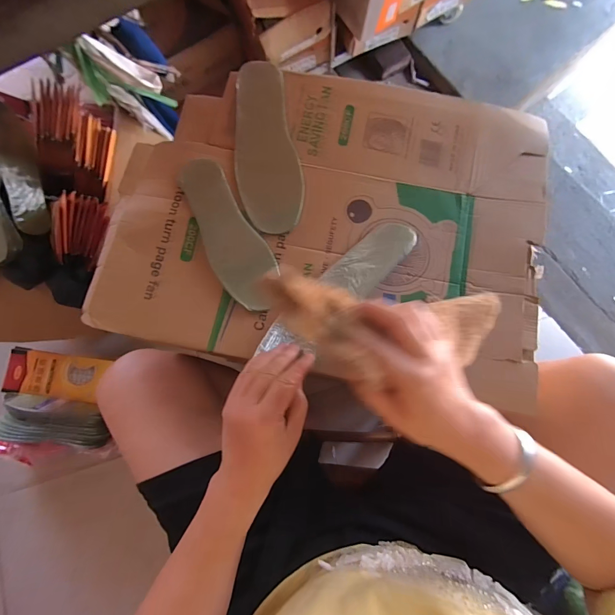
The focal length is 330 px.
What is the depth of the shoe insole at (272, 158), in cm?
45.0
